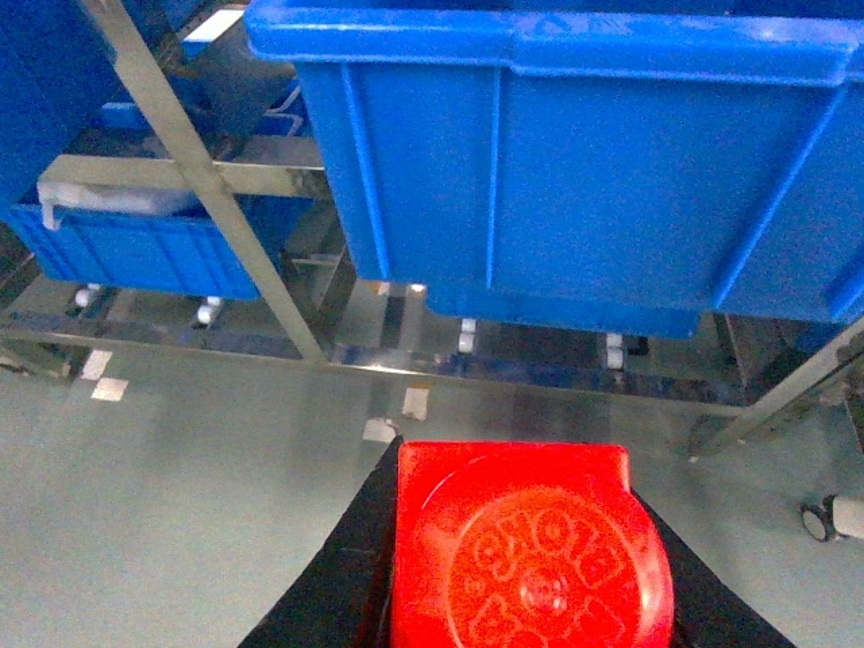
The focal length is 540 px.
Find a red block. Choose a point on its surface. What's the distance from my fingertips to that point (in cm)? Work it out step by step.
Where the fingertips would meet: pixel (490, 457), depth ≈ 10.1 cm
Red block: pixel (529, 547), depth ≈ 6.5 cm
Forward = object depth - fingertip depth = 6.5 - 10.1 = -3.6 cm
Right of the fingertips ≈ 0.2 cm
Down from the fingertips ≈ 0.3 cm
Straight-line distance = √(forward² + right² + down²) = √((-3.6)² + 0.2² + 0.3²) = 3.6 cm
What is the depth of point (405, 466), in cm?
7.3
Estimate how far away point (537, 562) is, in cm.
6.5
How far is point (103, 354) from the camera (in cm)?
114.9
